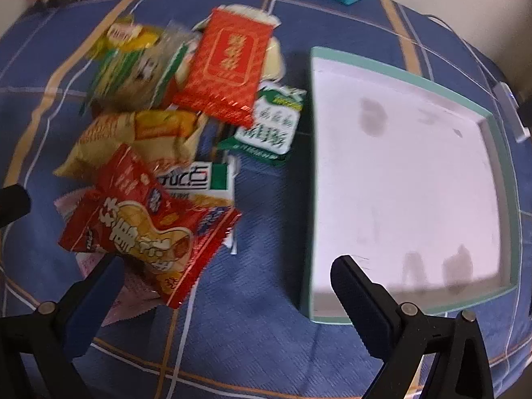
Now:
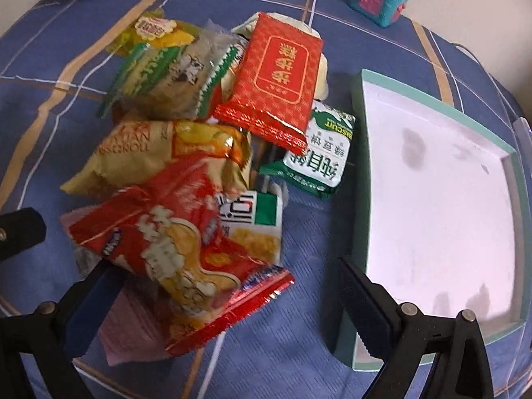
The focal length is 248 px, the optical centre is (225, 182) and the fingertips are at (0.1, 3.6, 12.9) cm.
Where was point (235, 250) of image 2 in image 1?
[184, 208]
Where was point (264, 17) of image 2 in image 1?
[218, 12]
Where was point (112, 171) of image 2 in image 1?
[91, 155]
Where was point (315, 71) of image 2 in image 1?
[262, 54]
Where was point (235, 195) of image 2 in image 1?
[188, 166]
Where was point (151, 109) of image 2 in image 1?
[120, 103]
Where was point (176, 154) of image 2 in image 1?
[138, 137]
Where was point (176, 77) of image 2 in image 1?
[136, 76]
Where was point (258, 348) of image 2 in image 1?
[227, 303]
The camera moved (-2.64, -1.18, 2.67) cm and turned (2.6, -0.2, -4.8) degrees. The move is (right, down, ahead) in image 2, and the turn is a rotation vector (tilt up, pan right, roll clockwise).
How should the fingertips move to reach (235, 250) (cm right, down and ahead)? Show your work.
In image 1: (184, 208)
Lens distortion: small
Corrected for the turn = (184, 208) rotated by (-2.6, 0.2, 4.8) degrees = (182, 216)
Shift in x = 182 - 235 = -53 px
Pixels from centre = 182 - 225 = -43 px
Depth = (focal length × move right - pixels from centre × move ahead) / shift = (248 × (-2.64) - (-43) × 2.67) / (-53) = (-654.72 - (-114.81)) / (-53) = -539.91 / (-53) = 10.2 cm
Right of the camera = (x - centre x) × depth / focal length = (235 - 225) × 10.2 / 248 = 0.4 cm
Down from the camera = (y - centre y) × depth / focal length = (250 - 182) × 10.2 / 248 = 2.8 cm
Offset = (right, down, depth) - fingertips = (0.4, 2.8, 10.2) - (0.1, 3.6, 12.9) = (0.3, -0.8, -2.7) cm
Between the fingers? maybe
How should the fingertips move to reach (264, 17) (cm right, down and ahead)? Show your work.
In image 1: (218, 12)
Lens distortion: too large to triangulate
Estimated depth ≈ 17.0 cm
Right of the camera ≈ 3.2 cm
Down from the camera ≈ -13.6 cm
Offset = (right, down, depth) - fingertips = (3.2, -13.6, 17.0) - (0.1, 3.6, 12.9) = (3.1, -17.2, 4.1) cm
Between the fingers? no
